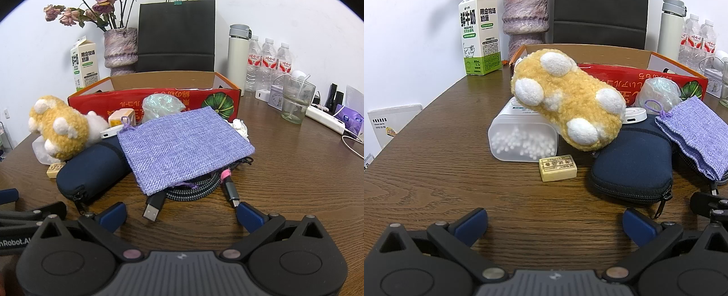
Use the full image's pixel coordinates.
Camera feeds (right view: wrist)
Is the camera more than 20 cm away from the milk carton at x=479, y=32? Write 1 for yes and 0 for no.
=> 1
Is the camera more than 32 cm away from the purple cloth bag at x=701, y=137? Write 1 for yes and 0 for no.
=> 0
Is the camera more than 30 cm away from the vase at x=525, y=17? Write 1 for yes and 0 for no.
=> 1
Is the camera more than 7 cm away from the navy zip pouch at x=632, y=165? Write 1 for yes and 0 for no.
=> 1
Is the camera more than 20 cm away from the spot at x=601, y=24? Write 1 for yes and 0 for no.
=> 1
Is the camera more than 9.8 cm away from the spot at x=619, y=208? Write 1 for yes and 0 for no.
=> 1
